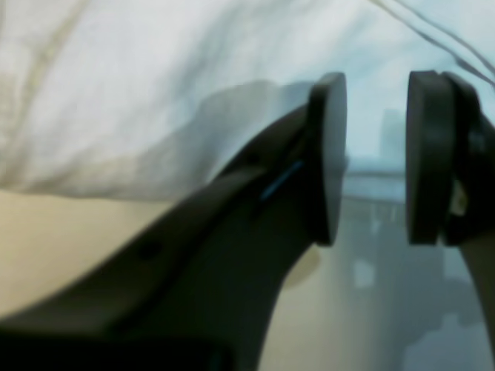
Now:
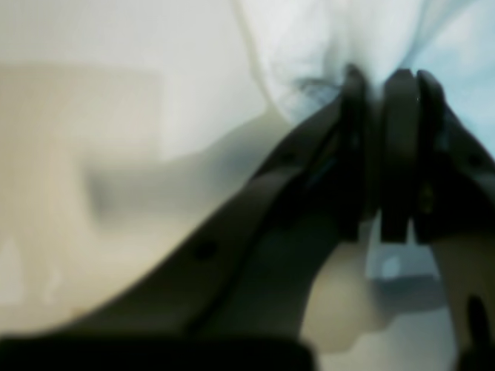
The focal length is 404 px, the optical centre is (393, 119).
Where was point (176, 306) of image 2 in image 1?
on the gripper
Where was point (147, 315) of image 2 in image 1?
on the gripper
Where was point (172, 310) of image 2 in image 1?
on the gripper
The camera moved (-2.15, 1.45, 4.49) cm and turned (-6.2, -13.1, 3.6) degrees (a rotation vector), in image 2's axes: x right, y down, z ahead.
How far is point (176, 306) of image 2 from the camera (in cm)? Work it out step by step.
Match in image 1: it moves with the camera, so can't triangulate
Estimated depth ≈ 5.2 cm
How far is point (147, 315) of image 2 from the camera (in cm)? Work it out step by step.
Match in image 1: it moves with the camera, so can't triangulate
Estimated depth ≈ 5.0 cm
